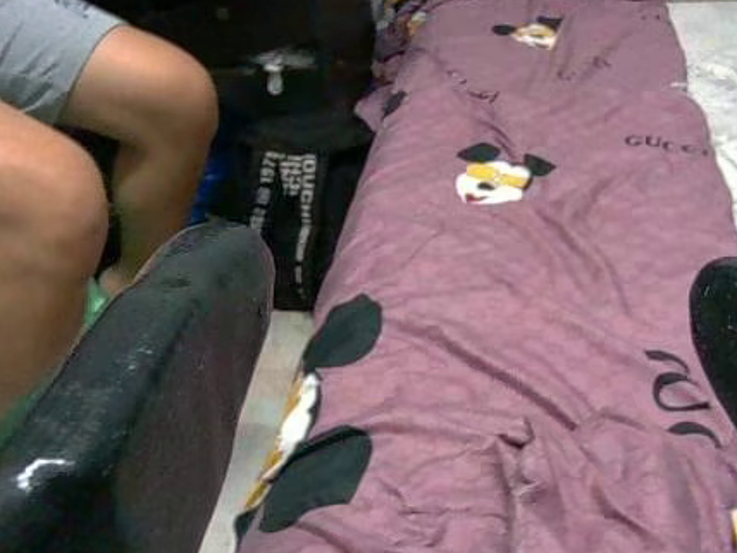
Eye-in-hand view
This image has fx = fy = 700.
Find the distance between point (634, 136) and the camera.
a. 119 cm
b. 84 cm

b.

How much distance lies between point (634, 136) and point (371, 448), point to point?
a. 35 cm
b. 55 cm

b.

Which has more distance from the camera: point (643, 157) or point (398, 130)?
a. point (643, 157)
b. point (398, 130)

b.

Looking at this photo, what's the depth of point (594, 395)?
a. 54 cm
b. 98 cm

a.

